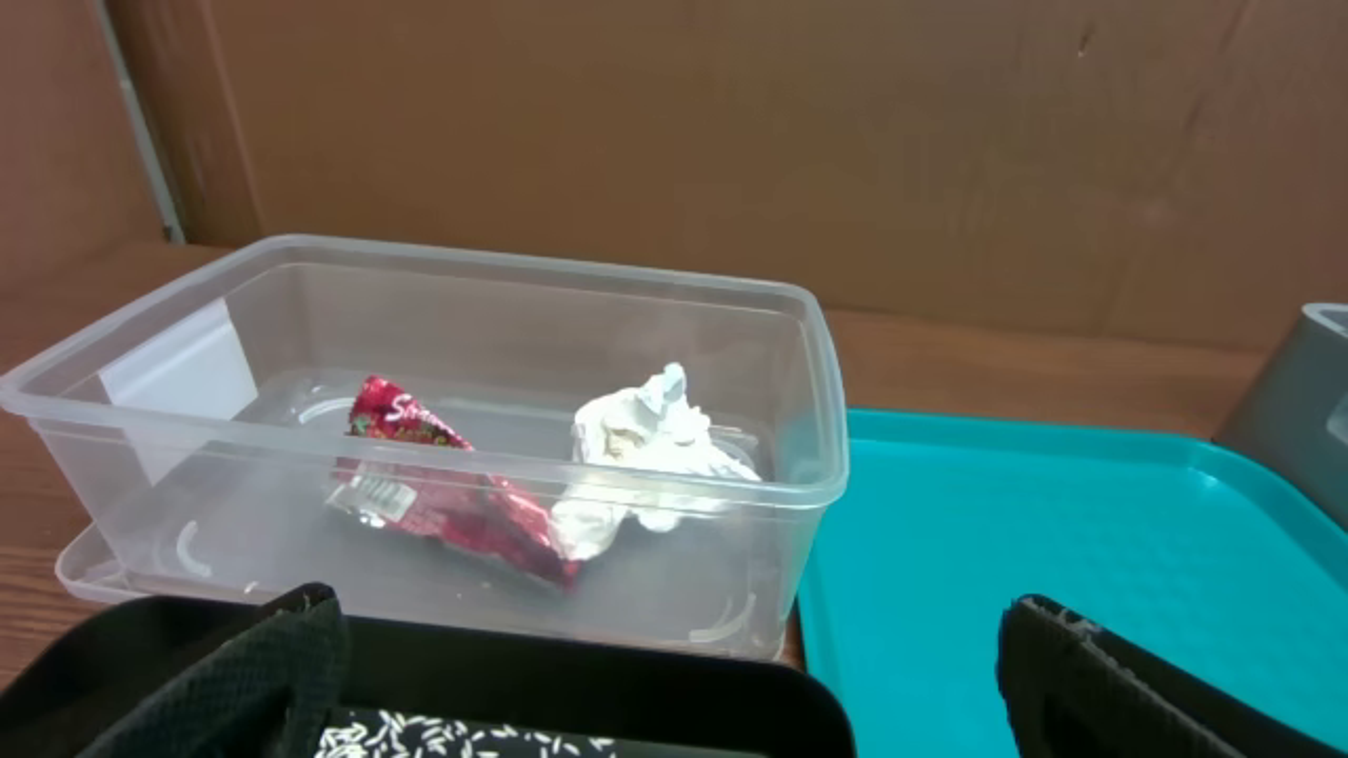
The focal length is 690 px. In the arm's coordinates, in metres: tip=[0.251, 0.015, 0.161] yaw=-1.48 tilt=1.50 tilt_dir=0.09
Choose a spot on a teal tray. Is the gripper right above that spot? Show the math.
Teal tray: at (1134, 525)
Spot straight below the gripper: below the image
Error right in the image ≈ 0.273 m
Error up in the image ≈ 0.228 m
Image right, in the arm's axes = (cos(yaw), sin(yaw)) = (cos(-1.48), sin(-1.48)) = (0.091, -0.996)
Image up, in the arm's axes = (-sin(yaw), cos(yaw)) = (0.996, 0.091)
Move = error right * image right + error up * image up = 0.273 * (0.091, -0.996) + 0.228 * (0.996, 0.091) = (0.252, -0.251) m
New position = tip + move = (0.251, 0.015) + (0.252, -0.251) = (0.503, -0.236) m
Length of the move = sqrt(0.252^2 + (-0.251)^2) = 0.356 m
Lined up (within 0.02 m)? 0.356 >= 0.02, so no
